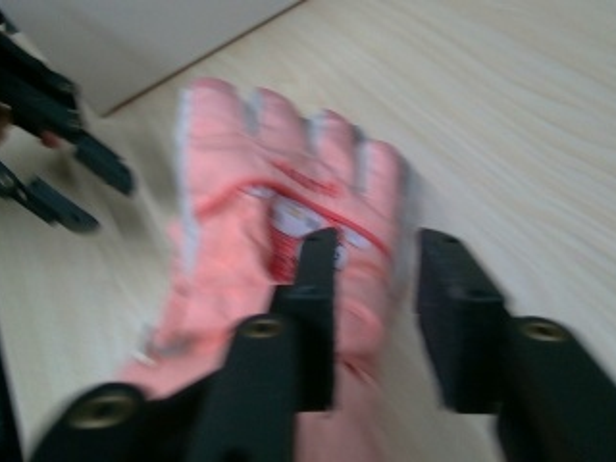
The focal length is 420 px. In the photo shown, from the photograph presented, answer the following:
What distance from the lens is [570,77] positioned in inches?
10.43

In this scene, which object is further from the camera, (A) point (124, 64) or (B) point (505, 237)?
(A) point (124, 64)

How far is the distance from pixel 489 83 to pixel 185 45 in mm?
245

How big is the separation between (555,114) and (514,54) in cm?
6.1

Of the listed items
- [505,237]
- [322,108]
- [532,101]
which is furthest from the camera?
[322,108]

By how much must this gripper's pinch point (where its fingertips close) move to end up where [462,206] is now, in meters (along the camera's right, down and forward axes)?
(0.074, -0.021, 0.128)

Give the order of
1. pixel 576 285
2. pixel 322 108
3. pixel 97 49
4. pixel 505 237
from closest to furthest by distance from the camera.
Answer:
pixel 576 285, pixel 505 237, pixel 322 108, pixel 97 49

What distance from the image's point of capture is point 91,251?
11.23 inches

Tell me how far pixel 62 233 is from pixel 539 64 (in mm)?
350

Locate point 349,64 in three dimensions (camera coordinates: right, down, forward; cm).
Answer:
(3.2, -12.8, 32.0)

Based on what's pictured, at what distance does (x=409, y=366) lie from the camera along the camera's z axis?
0.203 m

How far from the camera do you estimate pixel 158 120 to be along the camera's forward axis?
1.109 ft

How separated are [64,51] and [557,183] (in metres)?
0.354

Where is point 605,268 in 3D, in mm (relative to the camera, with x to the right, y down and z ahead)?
(152, 19, 203)

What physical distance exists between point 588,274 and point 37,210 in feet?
0.962

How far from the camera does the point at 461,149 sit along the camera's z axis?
25.8 centimetres

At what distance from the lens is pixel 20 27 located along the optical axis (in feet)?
1.007

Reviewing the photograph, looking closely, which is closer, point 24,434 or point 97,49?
point 24,434

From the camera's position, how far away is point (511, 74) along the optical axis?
27.9cm

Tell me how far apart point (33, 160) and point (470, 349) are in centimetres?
38.0

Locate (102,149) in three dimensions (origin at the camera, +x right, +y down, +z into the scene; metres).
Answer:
(-0.118, -0.047, 0.250)

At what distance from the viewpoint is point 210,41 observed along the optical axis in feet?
1.191

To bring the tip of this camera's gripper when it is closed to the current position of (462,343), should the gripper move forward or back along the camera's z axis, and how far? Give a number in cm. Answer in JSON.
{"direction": "back", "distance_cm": 4.1}

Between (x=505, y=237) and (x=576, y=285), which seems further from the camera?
(x=505, y=237)

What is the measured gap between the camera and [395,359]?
20.6cm

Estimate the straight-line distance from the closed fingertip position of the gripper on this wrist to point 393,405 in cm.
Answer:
11.7

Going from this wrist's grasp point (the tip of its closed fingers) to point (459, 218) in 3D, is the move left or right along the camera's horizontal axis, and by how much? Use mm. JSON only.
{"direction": "right", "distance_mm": 71}
